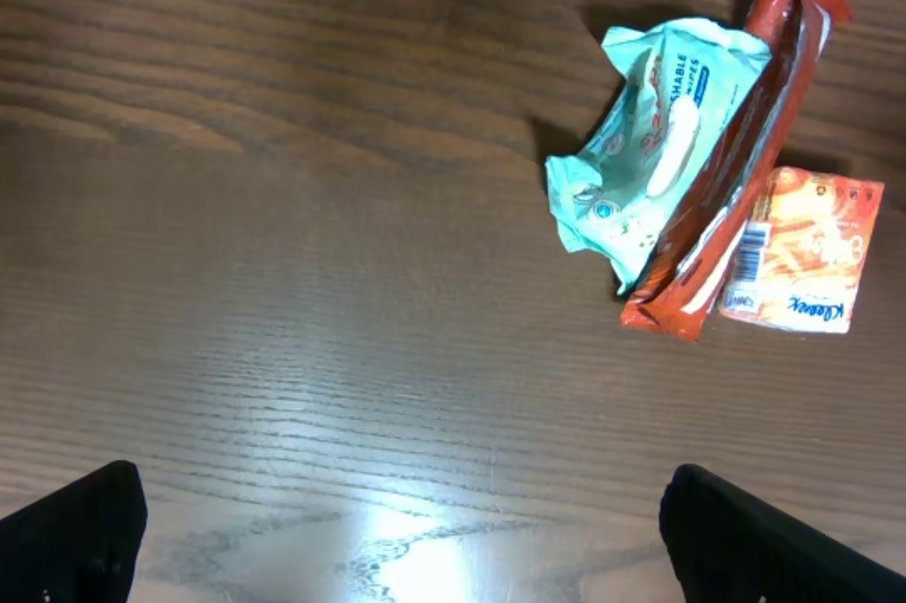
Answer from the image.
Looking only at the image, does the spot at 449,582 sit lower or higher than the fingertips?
Lower.
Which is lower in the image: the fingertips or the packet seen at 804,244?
The fingertips.
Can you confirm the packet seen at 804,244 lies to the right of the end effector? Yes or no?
Yes.
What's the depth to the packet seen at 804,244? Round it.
Roughly 25 cm.
